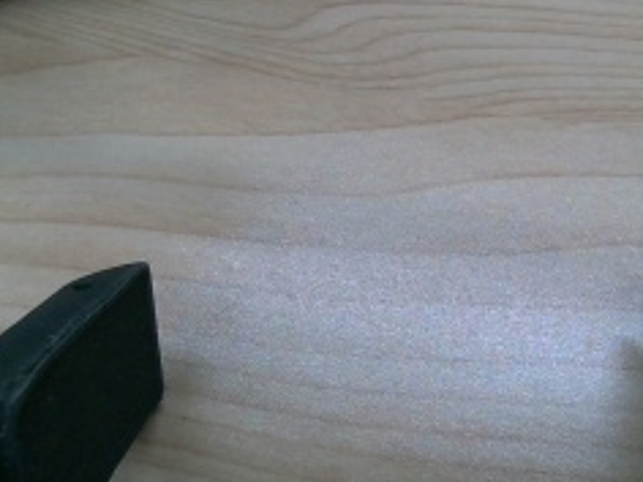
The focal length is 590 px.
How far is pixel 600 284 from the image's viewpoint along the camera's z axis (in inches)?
3.00

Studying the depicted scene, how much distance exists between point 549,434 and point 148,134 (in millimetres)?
70

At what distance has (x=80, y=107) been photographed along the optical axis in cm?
9.5

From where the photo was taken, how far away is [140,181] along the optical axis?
8.8cm

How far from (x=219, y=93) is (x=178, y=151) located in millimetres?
12

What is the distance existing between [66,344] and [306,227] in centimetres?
3.8

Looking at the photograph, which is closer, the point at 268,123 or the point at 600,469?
the point at 600,469

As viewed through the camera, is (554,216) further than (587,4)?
No

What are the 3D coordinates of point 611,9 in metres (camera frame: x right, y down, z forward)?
(0.051, -0.041, 0.101)

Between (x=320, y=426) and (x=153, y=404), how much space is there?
19mm

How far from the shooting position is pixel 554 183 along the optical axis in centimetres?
8.4

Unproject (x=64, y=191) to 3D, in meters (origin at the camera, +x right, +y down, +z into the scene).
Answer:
(-0.036, -0.007, 0.087)

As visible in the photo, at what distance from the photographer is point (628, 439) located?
66 millimetres

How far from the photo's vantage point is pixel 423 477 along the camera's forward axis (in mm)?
66

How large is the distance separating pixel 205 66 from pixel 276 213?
0.03m

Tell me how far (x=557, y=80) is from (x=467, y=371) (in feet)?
0.17

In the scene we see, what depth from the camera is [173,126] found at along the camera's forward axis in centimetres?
9.2

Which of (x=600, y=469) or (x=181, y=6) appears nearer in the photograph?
(x=600, y=469)

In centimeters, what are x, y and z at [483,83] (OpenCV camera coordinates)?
(2.6, -2.5, 9.4)

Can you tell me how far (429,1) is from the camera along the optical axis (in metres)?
0.10

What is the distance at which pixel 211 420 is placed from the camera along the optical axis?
7.0 cm
